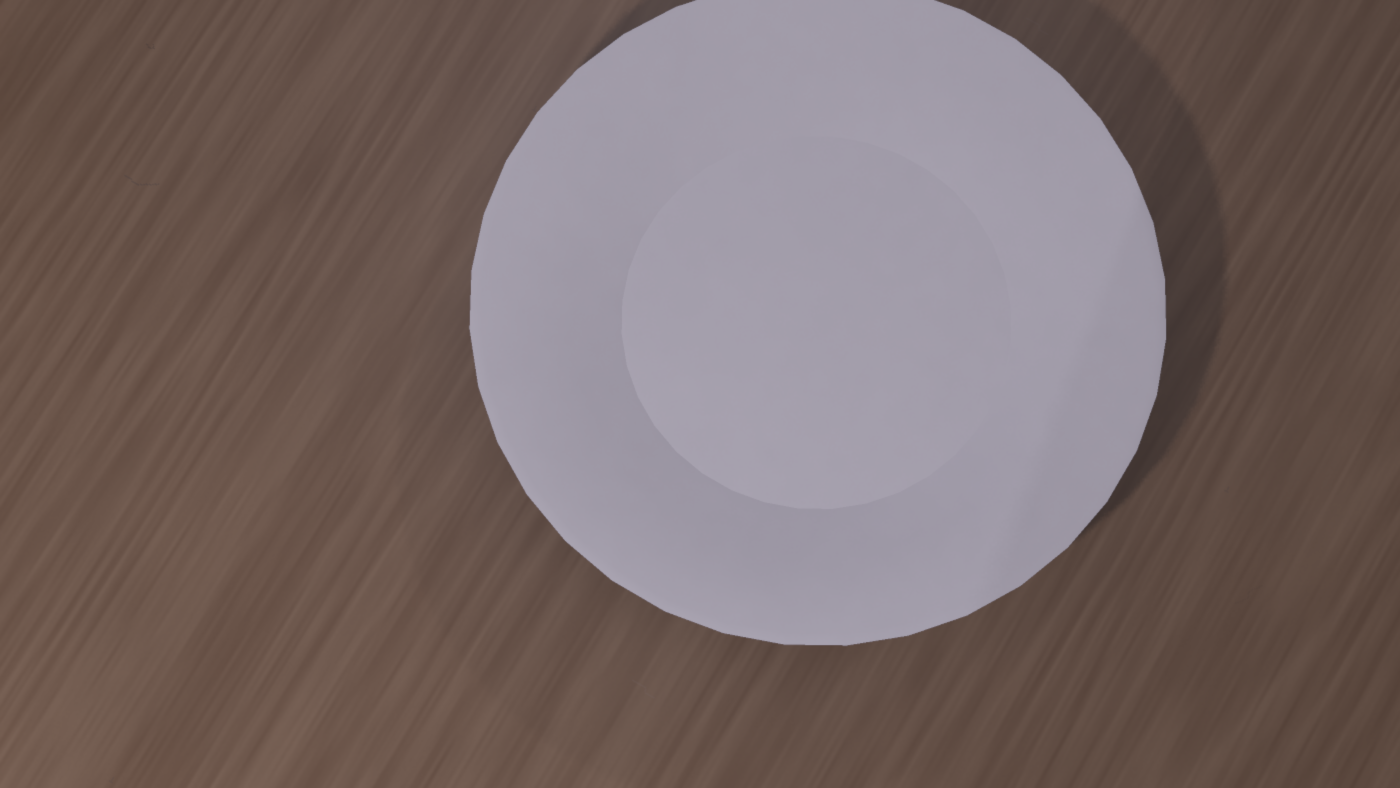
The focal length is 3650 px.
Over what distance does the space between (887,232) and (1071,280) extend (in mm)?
52

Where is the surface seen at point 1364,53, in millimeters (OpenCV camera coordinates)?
(183, -94, 1009)

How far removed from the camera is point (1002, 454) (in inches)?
38.17

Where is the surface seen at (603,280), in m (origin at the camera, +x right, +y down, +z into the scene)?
(-0.026, -0.031, 0.985)

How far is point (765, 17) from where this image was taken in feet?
3.26

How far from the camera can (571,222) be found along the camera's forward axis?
984mm

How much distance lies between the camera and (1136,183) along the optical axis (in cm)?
97.9

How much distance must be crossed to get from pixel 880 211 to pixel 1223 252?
0.308ft

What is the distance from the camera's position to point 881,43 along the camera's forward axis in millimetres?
995

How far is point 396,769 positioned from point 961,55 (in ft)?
0.80

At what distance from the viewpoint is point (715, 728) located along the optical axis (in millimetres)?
958

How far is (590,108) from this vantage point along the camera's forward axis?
98.8 centimetres

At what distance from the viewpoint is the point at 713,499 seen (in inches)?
38.13

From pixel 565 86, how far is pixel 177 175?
0.11m

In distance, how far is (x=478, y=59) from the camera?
39.73 inches

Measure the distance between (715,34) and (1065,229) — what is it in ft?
0.36

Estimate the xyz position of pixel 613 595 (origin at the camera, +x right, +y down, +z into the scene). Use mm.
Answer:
(-23, 53, 968)
